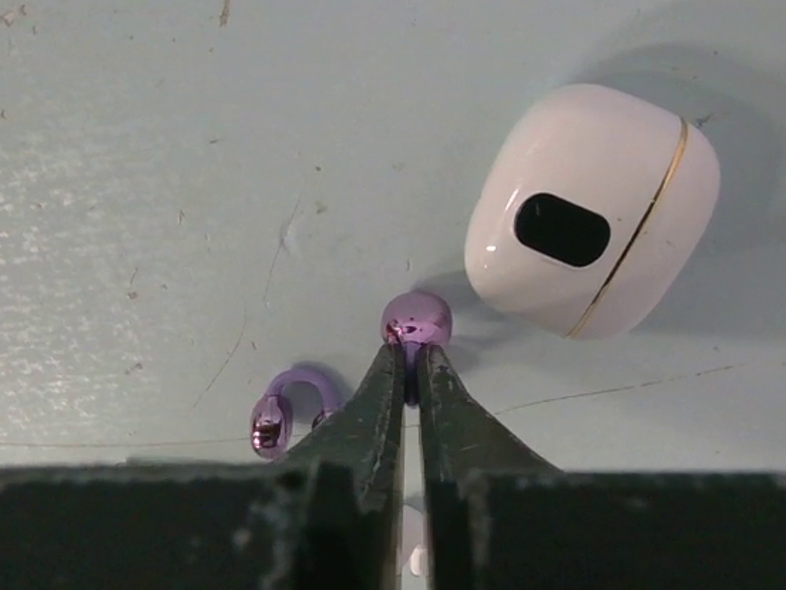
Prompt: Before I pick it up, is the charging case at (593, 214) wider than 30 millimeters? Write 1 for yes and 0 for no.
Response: 1

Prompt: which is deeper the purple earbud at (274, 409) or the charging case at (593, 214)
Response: Farther: the purple earbud

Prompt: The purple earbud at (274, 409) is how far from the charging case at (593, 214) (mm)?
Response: Roughly 104 millimeters.

